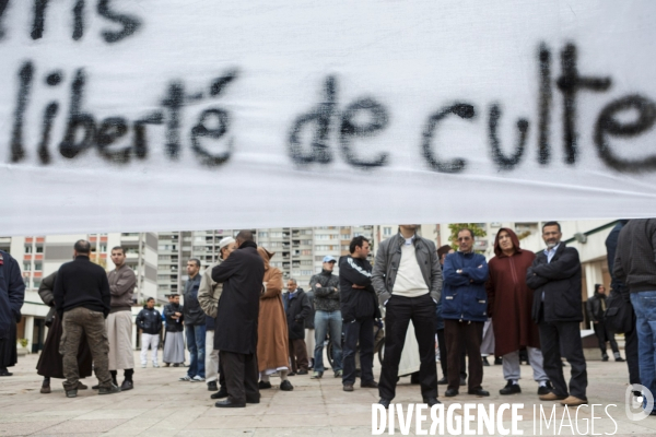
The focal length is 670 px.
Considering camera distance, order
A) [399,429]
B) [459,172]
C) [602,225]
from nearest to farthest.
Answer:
[459,172]
[399,429]
[602,225]

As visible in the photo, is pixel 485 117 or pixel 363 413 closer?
pixel 485 117

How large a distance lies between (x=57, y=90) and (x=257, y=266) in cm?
450

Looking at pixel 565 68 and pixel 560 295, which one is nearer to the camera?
pixel 565 68

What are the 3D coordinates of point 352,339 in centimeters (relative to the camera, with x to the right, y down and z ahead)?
(34, 167, 920)

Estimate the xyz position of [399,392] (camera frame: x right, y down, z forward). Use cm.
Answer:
(89, 216, 826)

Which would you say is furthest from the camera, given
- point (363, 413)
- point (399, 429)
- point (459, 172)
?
point (363, 413)

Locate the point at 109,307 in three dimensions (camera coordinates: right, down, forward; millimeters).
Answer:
(-2815, 1150, 8594)

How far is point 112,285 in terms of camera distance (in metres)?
9.20

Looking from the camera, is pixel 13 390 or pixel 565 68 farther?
pixel 13 390

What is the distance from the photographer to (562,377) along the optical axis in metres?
6.88

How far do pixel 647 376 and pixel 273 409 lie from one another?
11.4ft

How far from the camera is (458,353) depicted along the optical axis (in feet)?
25.4

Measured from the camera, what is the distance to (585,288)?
126 feet

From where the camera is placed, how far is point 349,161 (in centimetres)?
249

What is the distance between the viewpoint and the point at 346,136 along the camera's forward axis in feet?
8.29

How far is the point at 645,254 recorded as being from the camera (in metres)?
5.61

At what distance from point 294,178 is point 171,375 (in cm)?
1157

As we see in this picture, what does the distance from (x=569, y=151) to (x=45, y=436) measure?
437 centimetres

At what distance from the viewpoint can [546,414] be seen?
5.90 meters

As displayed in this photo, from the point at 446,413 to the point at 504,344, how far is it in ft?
6.15

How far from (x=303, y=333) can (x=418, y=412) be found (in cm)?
743

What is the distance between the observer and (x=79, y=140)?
2.53 m
